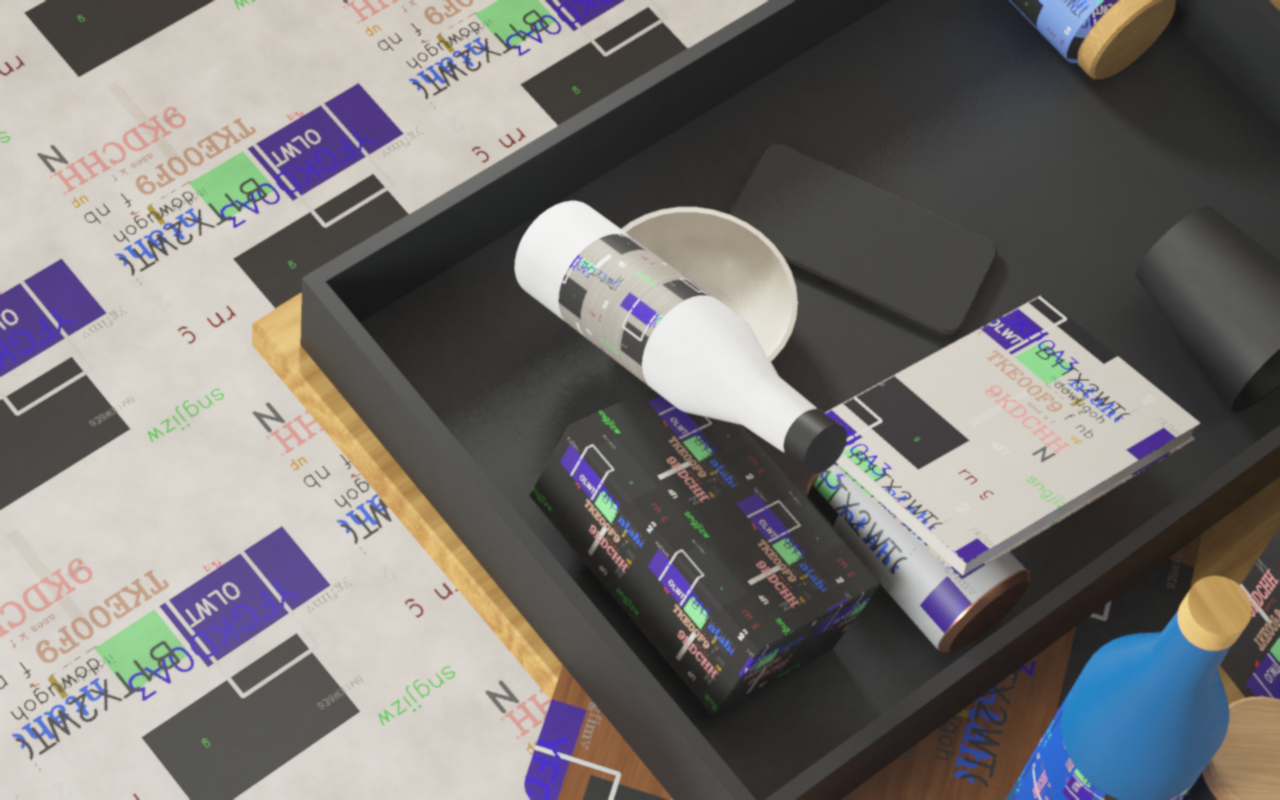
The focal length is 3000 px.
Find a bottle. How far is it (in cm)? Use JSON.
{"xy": [1144, 709], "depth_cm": 143.9}
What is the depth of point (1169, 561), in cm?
173.0
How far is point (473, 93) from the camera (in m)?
2.97
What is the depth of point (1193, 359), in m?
1.80
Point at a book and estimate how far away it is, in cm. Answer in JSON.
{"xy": [1005, 435], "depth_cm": 166.0}
